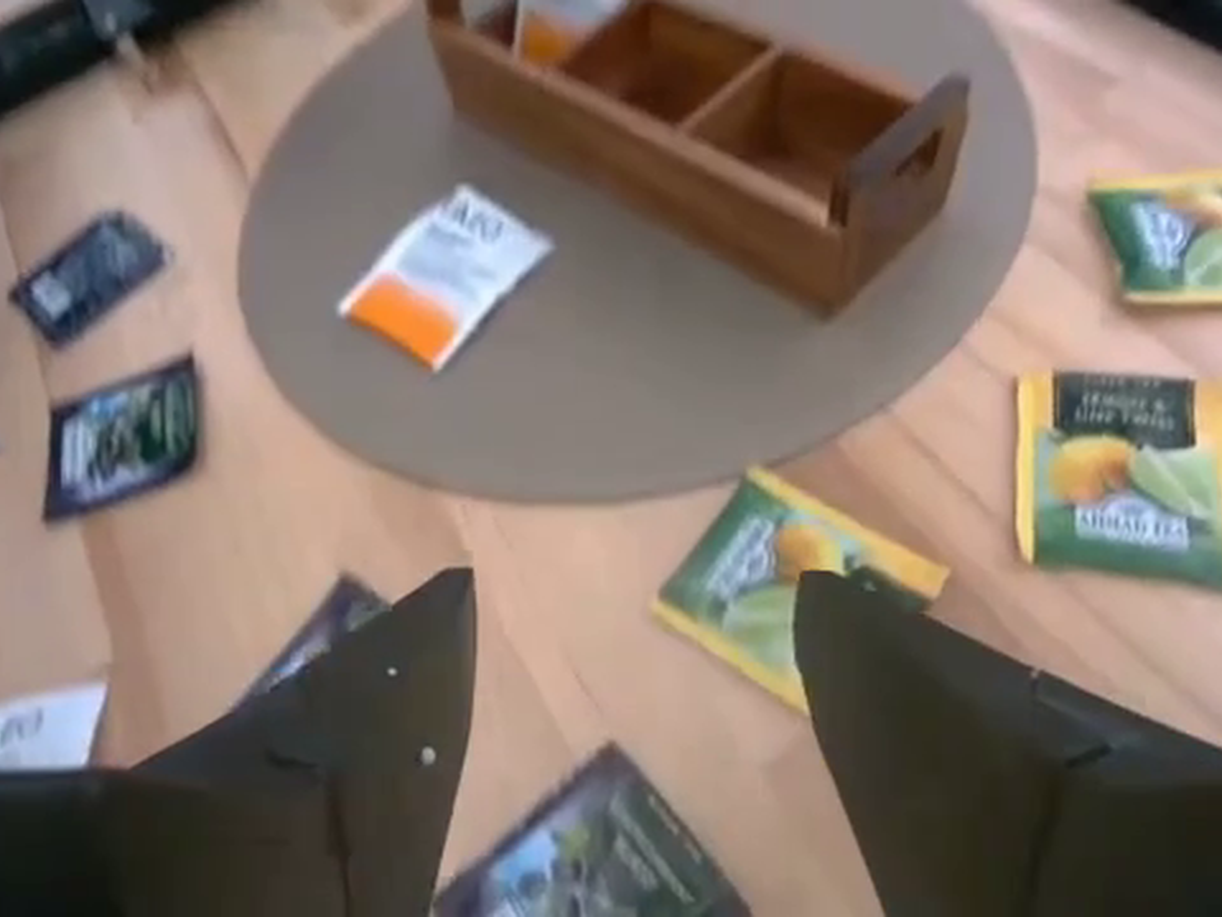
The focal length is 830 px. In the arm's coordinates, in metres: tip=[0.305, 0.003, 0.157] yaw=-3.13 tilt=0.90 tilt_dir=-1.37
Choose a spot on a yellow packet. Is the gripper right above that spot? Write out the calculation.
Yellow packet: pixel (1126, 444)
Where the gripper would land: (729, 794)
Gap right in the image ≈ 0.143 m
Gap up in the image ≈ 0.106 m
Image right, in the arm's axes = (cos(yaw), sin(yaw)) = (cos(-3.13), sin(-3.13)) = (-1.000, -0.012)
Image up, in the arm's axes = (-sin(yaw), cos(yaw)) = (0.012, -1.000)
Move = gap right × image right + gap up × image up = 0.143 × (-1.000, -0.012) + 0.106 × (0.012, -1.000) = (-0.142, -0.108) m
Goal = tip + move = (0.305, 0.003) + (-0.142, -0.108) = (0.163, -0.105) m
Distance to move = √((-0.142)² + (-0.108)²) = 0.178 m
Lined up (within 0.02 m)? 0.178 ≥ 0.02, so no
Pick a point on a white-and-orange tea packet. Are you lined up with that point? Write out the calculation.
White-and-orange tea packet: pixel (464, 250)
Where the gripper would land: (729, 794)
Gap right in the image ≈ -0.098 m
Gap up in the image ≈ 0.236 m
Image right, in the arm's axes = (cos(yaw), sin(yaw)) = (cos(-3.13), sin(-3.13)) = (-1.000, -0.012)
Image up, in the arm's axes = (-sin(yaw), cos(yaw)) = (0.012, -1.000)
Move = gap right × image right + gap up × image up = -0.098 × (-1.000, -0.012) + 0.236 × (0.012, -1.000) = (0.101, -0.235) m
Goal = tip + move = (0.305, 0.003) + (0.101, -0.235) = (0.406, -0.232) m
Distance to move = √(0.101² + (-0.235)²) = 0.256 m
Lined up (within 0.02 m)? 0.256 ≥ 0.02, so no
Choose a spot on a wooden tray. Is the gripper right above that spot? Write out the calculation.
Wooden tray: pixel (747, 138)
Where the gripper would land: (729, 794)
Gap right in the image ≈ 0.033 m
Gap up in the image ≈ 0.261 m
Image right, in the arm's axes = (cos(yaw), sin(yaw)) = (cos(-3.13), sin(-3.13)) = (-1.000, -0.012)
Image up, in the arm's axes = (-sin(yaw), cos(yaw)) = (0.012, -1.000)
Move = gap right × image right + gap up × image up = 0.033 × (-1.000, -0.012) + 0.261 × (0.012, -1.000) = (-0.030, -0.261) m
Goal = tip + move = (0.305, 0.003) + (-0.030, -0.261) = (0.275, -0.258) m
Distance to move = √((-0.030)² + (-0.261)²) = 0.263 m
Lined up (within 0.02 m)? 0.263 ≥ 0.02, so no
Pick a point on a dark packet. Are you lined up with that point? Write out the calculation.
Dark packet: pixel (126, 436)
Where the gripper would land: (729, 794)
Gap right in the image ≈ -0.254 m
Gap up in the image ≈ 0.156 m
Image right, in the arm's axes = (cos(yaw), sin(yaw)) = (cos(-3.13), sin(-3.13)) = (-1.000, -0.012)
Image up, in the arm's axes = (-sin(yaw), cos(yaw)) = (0.012, -1.000)
Move = gap right × image right + gap up × image up = -0.254 × (-1.000, -0.012) + 0.156 × (0.012, -1.000) = (0.256, -0.153) m
Goal = tip + move = (0.305, 0.003) + (0.256, -0.153) = (0.561, -0.150) m
Distance to move = √(0.256² + (-0.153)²) = 0.298 m
Lined up (within 0.02 m)? 0.298 ≥ 0.02, so no
